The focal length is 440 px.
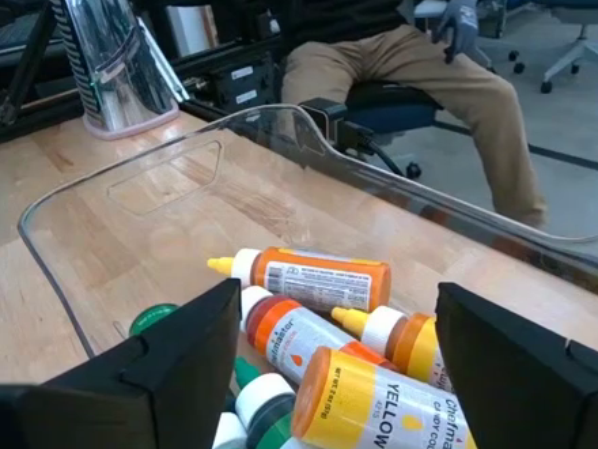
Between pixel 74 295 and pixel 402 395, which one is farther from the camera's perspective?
pixel 74 295

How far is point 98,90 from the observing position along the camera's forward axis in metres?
0.57

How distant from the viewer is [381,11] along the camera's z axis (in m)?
0.94

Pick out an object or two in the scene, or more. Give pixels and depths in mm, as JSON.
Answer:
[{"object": "bottles", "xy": [311, 276], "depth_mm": 269}, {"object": "person", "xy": [441, 85], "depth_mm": 886}]

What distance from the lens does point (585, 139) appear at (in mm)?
1582

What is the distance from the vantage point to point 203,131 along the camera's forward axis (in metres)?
0.57

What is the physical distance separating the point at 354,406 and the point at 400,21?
0.95m

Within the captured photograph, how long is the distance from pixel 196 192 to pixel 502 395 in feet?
1.30

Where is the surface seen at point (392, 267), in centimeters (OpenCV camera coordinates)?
(6.7, 3.1, 31.6)

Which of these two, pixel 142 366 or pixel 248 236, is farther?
pixel 248 236

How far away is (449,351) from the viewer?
9.7 cm

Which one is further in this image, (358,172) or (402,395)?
(358,172)

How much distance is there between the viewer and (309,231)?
1.193 feet

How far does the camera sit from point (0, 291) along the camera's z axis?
1.154ft

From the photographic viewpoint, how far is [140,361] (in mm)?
65

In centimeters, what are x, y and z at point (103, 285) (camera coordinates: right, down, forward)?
(-15.2, 4.7, 34.1)

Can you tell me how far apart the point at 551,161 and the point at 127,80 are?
1.42m

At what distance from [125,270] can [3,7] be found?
0.42m
